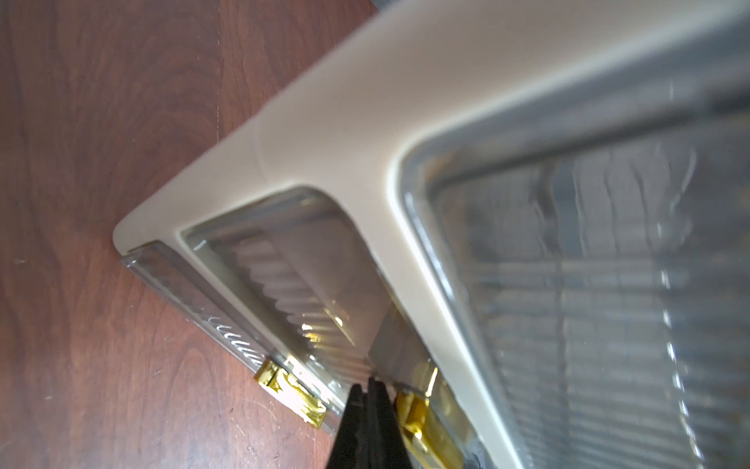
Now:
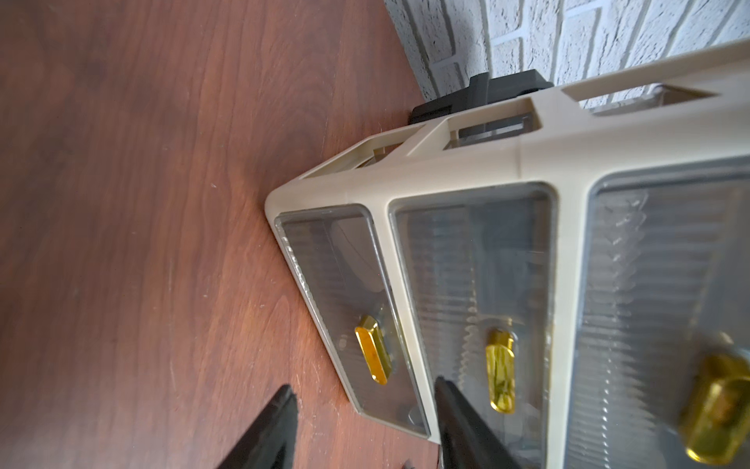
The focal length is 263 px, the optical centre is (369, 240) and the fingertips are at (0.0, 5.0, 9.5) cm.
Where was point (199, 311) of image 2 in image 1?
[44, 418]
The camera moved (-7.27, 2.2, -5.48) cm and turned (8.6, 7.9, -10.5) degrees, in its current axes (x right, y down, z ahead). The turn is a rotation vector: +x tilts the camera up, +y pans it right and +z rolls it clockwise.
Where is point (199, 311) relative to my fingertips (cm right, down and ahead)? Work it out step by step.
Same point in image 1: (44, 418)
Lens distortion: small
Corrected for the turn = (44, 418) rotated by (-8.6, -7.9, 10.5) degrees = (-168, 444)
Parallax in x = -168 - 199 = -367 px
Pixels from centre = -168 - 369 = -537 px
Depth = (focal length · move right - pixels from centre · move ahead) / parallax = (263 · (-7.27) - (-537) · (-5.48)) / (-367) = (-1912.01 - 2942.76) / (-367) = -4854.77 / (-367) = 13.2 cm
Right of the camera ≈ -8.5 cm
Down from the camera ≈ 3.3 cm
Offset = (right, down, depth) - fingertips = (-8.5, 3.3, 13.2) - (0.0, 5.0, 9.5) = (-8.5, -1.7, 3.7) cm
Would the fingertips close on that exact spot? no
